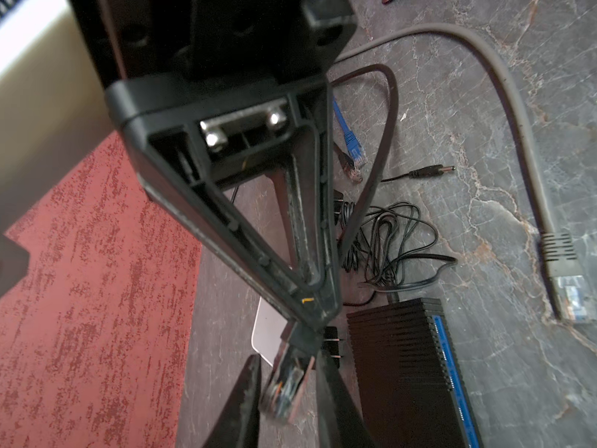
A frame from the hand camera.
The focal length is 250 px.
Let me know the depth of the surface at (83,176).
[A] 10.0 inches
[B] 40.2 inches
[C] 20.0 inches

C

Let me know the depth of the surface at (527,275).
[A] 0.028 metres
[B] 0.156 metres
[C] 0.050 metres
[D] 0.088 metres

B

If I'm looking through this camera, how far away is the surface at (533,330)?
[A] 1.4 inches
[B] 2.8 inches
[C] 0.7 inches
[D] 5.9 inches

D

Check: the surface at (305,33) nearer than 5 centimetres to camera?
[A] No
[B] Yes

A

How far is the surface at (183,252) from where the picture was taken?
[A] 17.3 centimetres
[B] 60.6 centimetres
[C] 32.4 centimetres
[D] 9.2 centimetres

B

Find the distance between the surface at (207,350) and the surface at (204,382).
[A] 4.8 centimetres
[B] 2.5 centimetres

A

